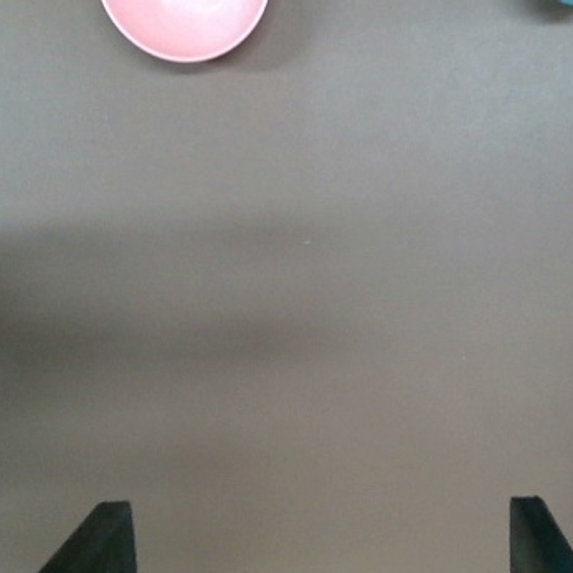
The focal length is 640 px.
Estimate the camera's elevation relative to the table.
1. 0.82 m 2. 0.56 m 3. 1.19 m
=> 2
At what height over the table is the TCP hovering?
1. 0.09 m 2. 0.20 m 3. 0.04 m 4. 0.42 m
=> 4
